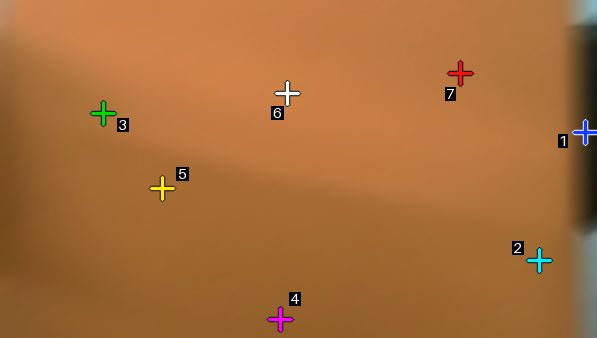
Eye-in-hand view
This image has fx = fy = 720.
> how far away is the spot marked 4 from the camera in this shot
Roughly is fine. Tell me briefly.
Depth: 83 mm.
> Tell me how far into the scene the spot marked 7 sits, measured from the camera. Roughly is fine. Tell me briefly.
It's about 84 mm away.
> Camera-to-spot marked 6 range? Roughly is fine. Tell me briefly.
Looks like 82 mm.
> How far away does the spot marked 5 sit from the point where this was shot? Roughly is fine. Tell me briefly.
The camera is 82 mm from the spot marked 5.
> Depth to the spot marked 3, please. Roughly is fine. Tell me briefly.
Depth: 81 mm.
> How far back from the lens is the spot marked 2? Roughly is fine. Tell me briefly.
Depth: 84 mm.
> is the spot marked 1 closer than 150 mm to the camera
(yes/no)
yes
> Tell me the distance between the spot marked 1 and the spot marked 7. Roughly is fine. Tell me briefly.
17 mm or so.
